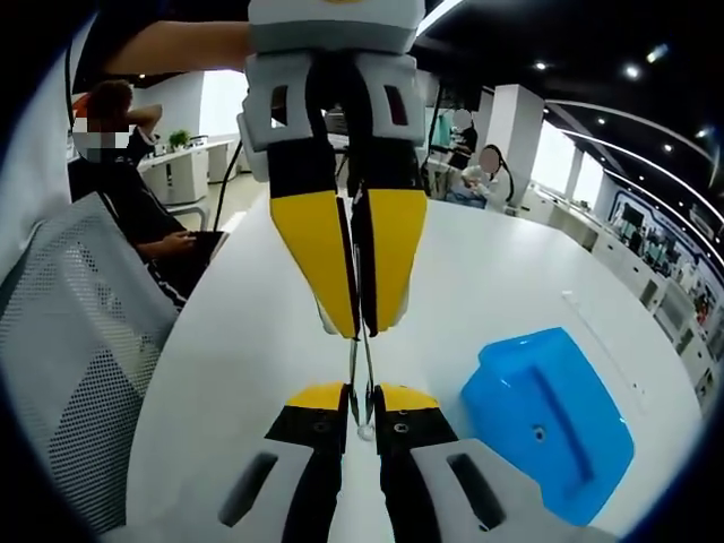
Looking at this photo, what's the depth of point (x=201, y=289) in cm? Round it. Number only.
23

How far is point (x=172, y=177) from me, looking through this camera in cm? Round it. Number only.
223

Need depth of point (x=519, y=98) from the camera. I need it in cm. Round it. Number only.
246

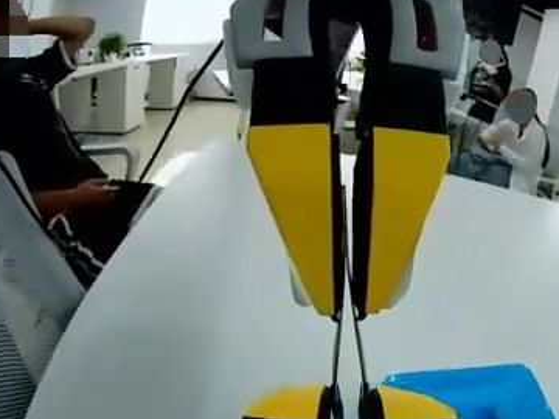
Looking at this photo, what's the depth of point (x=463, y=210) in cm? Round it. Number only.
53

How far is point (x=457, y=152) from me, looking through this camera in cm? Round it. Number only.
193

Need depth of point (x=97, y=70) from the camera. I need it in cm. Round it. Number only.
263

